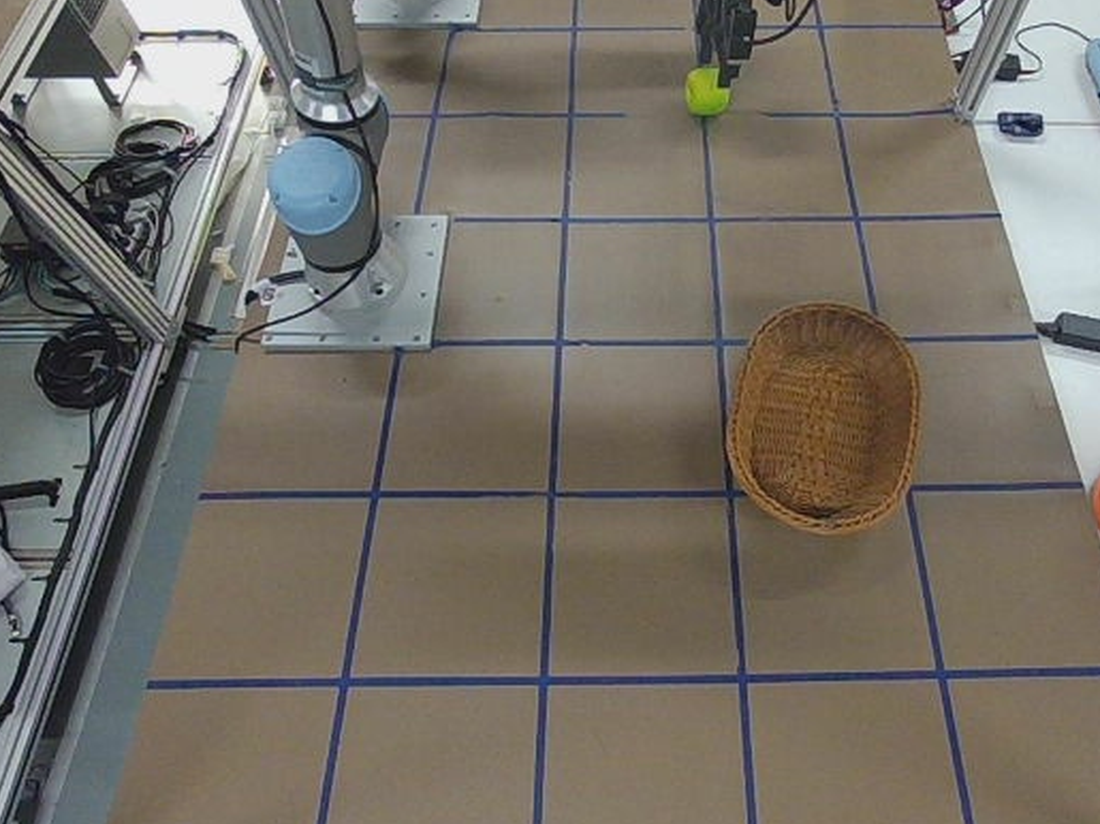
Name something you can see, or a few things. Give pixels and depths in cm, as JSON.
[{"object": "black power adapter", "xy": [1073, 329], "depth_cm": 125.3}]
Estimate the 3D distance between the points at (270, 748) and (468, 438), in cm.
43.8
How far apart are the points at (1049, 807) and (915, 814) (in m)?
0.150
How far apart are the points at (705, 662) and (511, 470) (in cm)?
35.9
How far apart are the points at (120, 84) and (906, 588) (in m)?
2.628
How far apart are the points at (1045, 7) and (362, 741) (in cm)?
186.9
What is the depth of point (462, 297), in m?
1.224
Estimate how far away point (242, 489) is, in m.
1.066
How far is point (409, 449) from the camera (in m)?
1.096
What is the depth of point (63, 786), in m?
1.624
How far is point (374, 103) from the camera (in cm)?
109.0
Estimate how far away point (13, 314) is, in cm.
199.5
